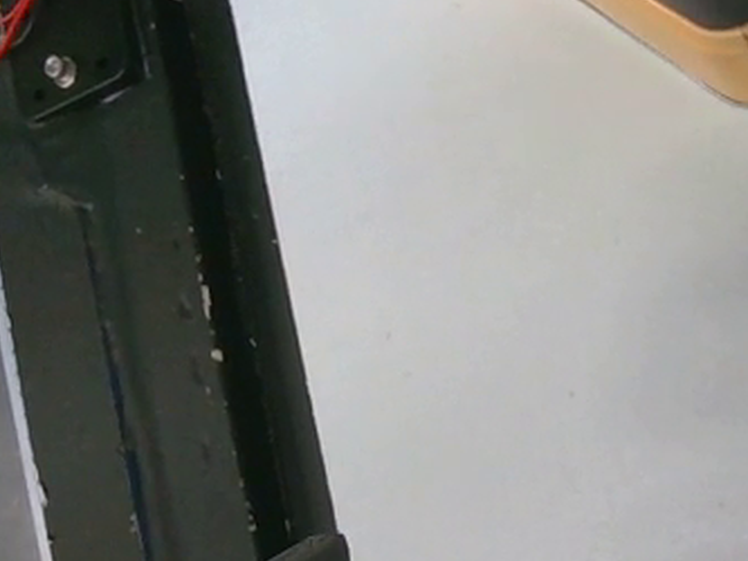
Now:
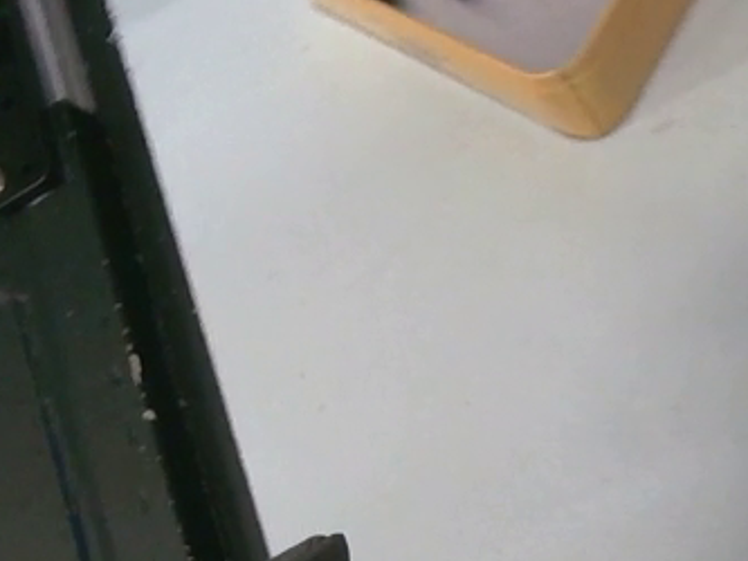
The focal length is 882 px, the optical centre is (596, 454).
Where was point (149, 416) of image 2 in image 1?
[217, 356]
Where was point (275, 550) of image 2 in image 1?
[342, 522]
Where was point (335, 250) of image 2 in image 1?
[439, 197]
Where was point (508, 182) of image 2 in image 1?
[648, 144]
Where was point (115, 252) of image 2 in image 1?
[192, 166]
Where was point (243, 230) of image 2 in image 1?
[336, 159]
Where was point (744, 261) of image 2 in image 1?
out of view
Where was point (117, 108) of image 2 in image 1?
out of view
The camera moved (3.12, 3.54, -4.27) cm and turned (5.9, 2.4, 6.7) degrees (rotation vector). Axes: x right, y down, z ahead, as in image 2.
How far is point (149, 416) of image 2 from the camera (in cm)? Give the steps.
Same point in image 1: (217, 356)
Lens distortion: small
Corrected for the turn = (217, 356) rotated by (-5.9, -2.4, -6.7) degrees = (170, 494)
Disparity in y = 494 − 416 = 78 px
Pixels from centre = 494 − 454 = 40 px
Depth = (focal length × move down − pixels from centre × move ahead) ÷ disparity = (882 × 3.54 − 40 × (-4.27)) ÷ 78 = (3122.28 − (-170.8)) ÷ 78 = 3293.08 ÷ 78 = 42.2 cm
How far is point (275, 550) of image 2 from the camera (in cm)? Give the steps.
Same point in image 1: (342, 522)
Lens distortion: small
Corrected for the turn = (342, 522) rotated by (-5.9, -2.4, -6.7) degrees = (313, 648)
Disparity in y = 648 − 550 = 98 px
Pixels from centre = 648 − 454 = 194 px
Depth = (focal length × move down − pixels from centre × move ahead) ÷ disparity = (882 × 3.54 − 194 × (-4.27)) ÷ 98 = (3122.28 − (-828.38)) ÷ 98 = 3950.66 ÷ 98 = 40.3 cm
